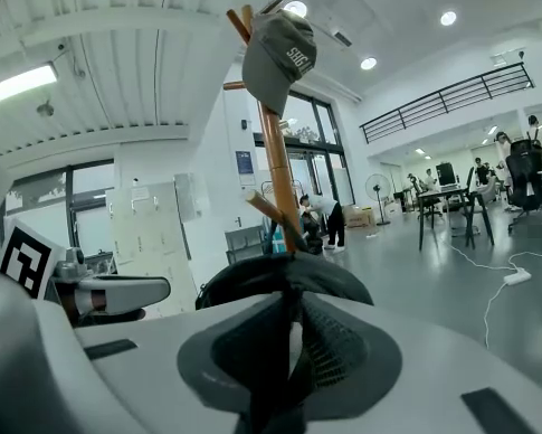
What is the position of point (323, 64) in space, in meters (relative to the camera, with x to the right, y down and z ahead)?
(1.412, -4.393, 3.669)

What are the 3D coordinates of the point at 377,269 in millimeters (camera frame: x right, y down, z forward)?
(1256, 638, 1754)

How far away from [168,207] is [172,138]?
1.201 metres

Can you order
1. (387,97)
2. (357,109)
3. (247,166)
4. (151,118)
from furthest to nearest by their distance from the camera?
(357,109)
(387,97)
(247,166)
(151,118)

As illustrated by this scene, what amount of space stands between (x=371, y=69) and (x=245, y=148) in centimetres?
487.8

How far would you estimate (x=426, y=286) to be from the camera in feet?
3.502

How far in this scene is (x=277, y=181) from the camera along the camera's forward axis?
0.272 meters

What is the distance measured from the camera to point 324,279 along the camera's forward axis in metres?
0.179

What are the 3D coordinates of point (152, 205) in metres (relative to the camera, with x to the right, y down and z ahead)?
(-1.502, -0.136, 1.938)

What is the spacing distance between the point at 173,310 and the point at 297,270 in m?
2.418

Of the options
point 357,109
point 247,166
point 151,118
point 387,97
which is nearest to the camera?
point 151,118

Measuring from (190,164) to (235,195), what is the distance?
888 mm

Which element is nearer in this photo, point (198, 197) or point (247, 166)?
point (198, 197)

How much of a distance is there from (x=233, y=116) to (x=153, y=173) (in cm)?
180.5

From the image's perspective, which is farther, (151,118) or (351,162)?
(351,162)

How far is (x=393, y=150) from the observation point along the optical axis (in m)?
4.486

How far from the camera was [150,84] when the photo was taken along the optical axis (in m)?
1.444

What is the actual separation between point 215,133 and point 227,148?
34.9 cm

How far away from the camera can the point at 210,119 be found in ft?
9.092

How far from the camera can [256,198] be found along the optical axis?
0.631 ft

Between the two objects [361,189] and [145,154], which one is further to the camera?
[361,189]

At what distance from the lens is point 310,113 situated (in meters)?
4.601

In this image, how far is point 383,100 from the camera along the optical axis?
4188 millimetres
